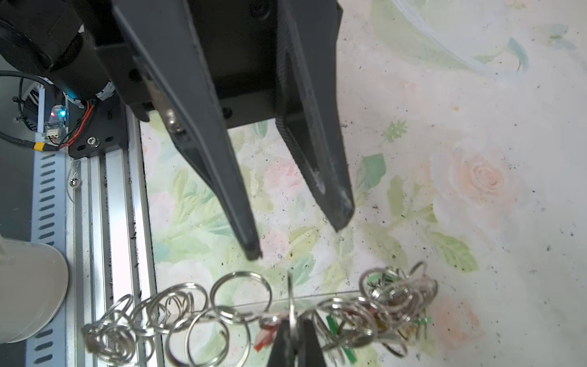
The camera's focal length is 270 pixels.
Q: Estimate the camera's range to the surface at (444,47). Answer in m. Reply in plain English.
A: From the lens, the surface at (444,47) is about 0.374 m away.
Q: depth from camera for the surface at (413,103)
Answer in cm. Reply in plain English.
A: The surface at (413,103) is at a depth of 34.8 cm.
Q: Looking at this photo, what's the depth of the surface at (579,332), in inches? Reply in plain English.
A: From where the picture was taken, the surface at (579,332) is about 10.2 in away.
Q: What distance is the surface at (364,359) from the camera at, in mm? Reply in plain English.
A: From the lens, the surface at (364,359) is about 261 mm away.
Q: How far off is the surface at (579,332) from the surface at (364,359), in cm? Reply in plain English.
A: The estimated distance from the surface at (579,332) to the surface at (364,359) is 20.4 cm.
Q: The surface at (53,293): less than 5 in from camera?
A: No
